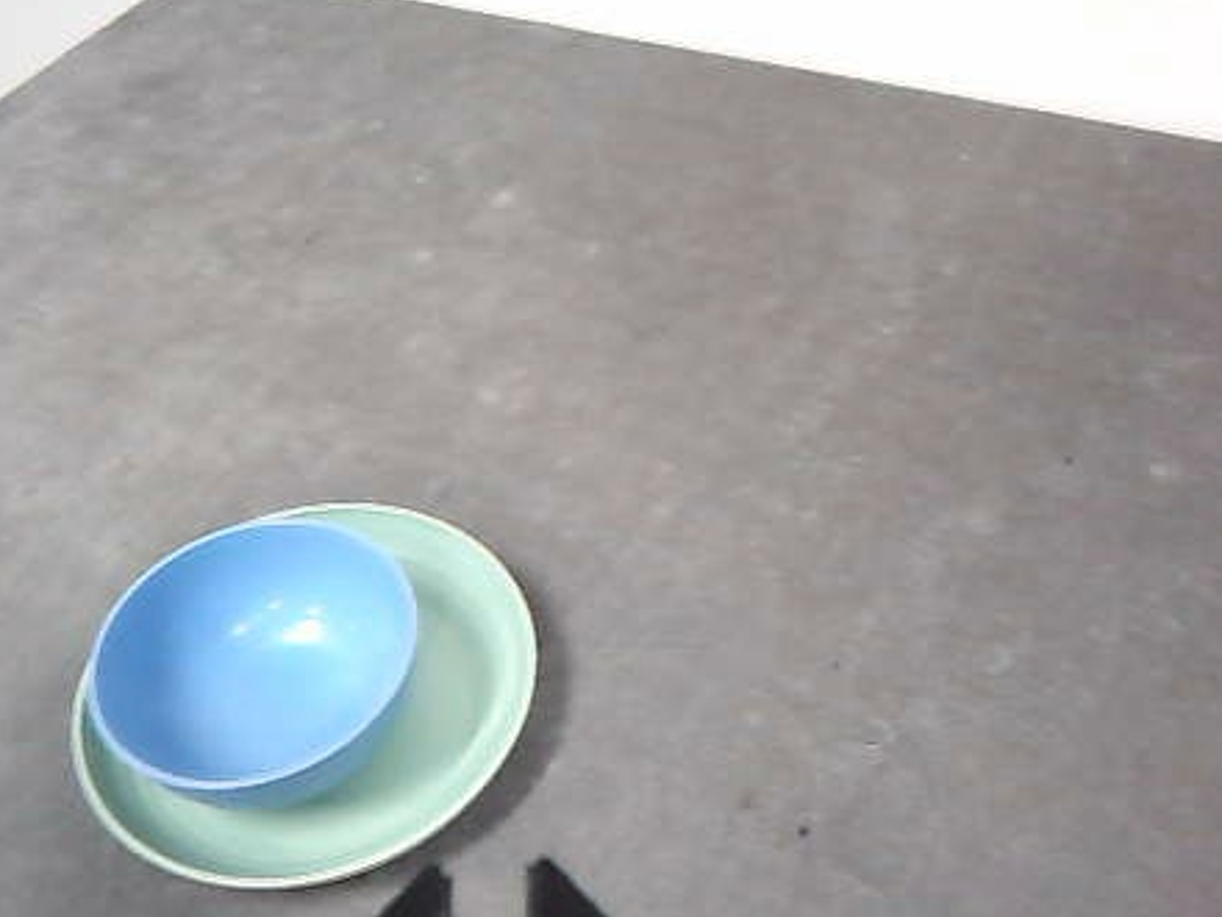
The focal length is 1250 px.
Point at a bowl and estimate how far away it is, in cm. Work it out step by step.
Pixel: (256, 662)
Opposite edges: (93, 662), (409, 662)
Size in the image = 409 - 93 = 316 px
Physical size ~ 12.9 cm
Depth = focal length * physical size / size in the image = 1250 * 12.9 / 316 = 51.0 cm
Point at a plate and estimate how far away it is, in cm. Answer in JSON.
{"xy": [479, 679], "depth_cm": 54.5}
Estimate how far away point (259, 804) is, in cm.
48.4
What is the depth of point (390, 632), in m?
0.533
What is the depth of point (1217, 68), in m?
0.709
